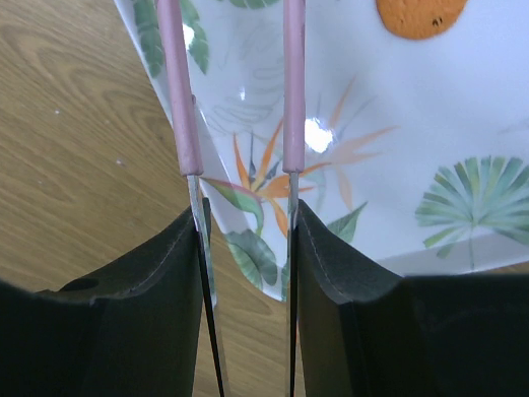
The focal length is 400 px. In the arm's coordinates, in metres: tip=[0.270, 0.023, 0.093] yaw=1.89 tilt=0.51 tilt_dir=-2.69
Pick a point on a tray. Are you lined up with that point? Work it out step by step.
Tray: at (466, 114)
Where the gripper would land: (263, 142)
Error right in the image ≈ 0.104 m
Error up in the image ≈ 0.018 m
Image right, in the arm's axes = (cos(yaw), sin(yaw)) = (cos(1.89), sin(1.89)) = (-0.314, 0.949)
Image up, in the arm's axes = (-sin(yaw), cos(yaw)) = (-0.949, -0.314)
Move = error right × image right + error up × image up = 0.104 × (-0.314, 0.949) + 0.018 × (-0.949, -0.314) = (-0.050, 0.093) m
Target = tip + move = (0.270, 0.023) + (-0.050, 0.093) = (0.220, 0.116) m
Length of the move = √((-0.050)² + 0.093²) = 0.106 m
Lined up (within 0.02 m)? 0.106 ≥ 0.02, so no
